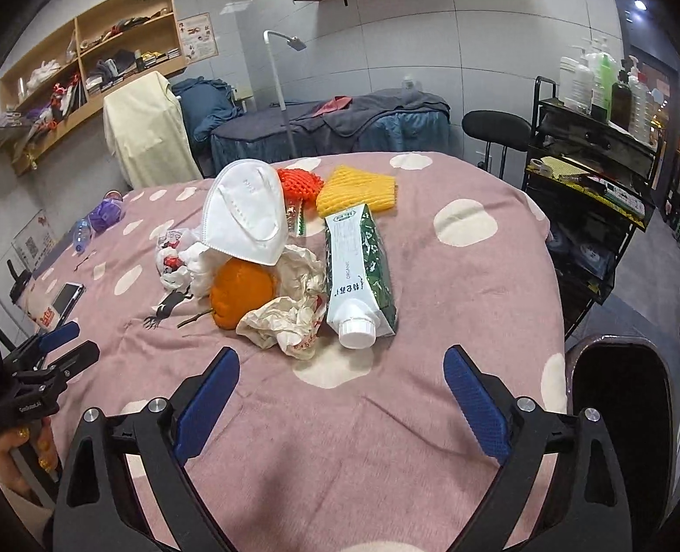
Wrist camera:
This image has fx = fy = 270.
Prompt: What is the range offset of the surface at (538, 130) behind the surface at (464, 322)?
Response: 25.6 cm.

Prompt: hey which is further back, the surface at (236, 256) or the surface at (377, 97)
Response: The surface at (377, 97).

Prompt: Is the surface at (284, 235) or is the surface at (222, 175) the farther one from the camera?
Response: The surface at (284, 235).

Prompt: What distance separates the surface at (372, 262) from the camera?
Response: 21.8 cm.

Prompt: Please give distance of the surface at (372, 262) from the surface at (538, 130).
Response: 59.4 cm.

